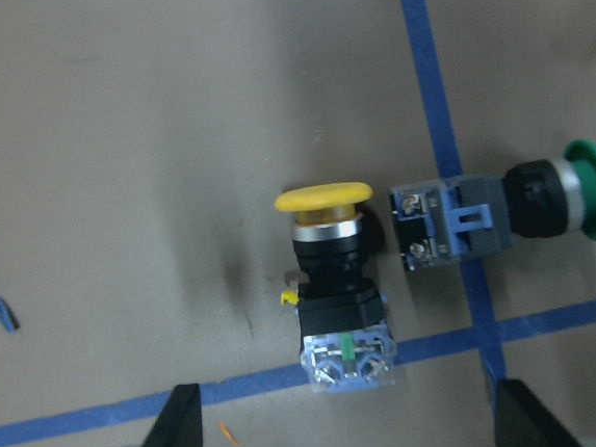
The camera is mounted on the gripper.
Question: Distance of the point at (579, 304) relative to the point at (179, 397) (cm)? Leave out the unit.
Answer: 17.1

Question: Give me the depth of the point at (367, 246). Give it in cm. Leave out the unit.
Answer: 20.9

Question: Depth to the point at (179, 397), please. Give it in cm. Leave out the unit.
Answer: 13.7

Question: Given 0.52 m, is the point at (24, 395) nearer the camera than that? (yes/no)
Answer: Yes

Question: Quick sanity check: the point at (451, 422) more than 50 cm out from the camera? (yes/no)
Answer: No

